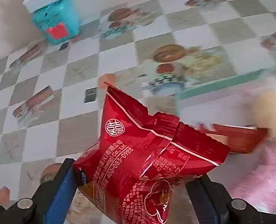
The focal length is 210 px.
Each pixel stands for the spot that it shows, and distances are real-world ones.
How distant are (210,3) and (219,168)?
0.313 m

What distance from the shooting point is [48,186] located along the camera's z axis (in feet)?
0.269

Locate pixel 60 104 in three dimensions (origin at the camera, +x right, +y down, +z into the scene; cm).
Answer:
(-12.2, -1.2, 32.0)

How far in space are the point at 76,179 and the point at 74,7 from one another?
17.15 inches

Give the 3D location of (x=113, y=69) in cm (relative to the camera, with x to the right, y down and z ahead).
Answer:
(-3.8, -6.8, 32.7)

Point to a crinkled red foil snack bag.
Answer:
(143,166)

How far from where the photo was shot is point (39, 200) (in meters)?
0.073

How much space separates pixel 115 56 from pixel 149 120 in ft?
0.875

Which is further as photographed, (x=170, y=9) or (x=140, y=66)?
(x=170, y=9)

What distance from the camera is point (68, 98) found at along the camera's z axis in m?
0.323

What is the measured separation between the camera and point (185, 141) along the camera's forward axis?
0.090 m

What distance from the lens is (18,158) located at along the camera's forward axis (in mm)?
287

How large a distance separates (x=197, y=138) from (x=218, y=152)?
0.011m

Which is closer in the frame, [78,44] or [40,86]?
[40,86]

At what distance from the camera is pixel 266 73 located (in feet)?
0.737

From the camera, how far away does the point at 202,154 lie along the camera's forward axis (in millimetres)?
86

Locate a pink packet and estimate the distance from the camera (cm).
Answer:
(263, 177), 15.0 cm

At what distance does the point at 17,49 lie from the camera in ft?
1.561

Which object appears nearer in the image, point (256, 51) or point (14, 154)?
point (256, 51)
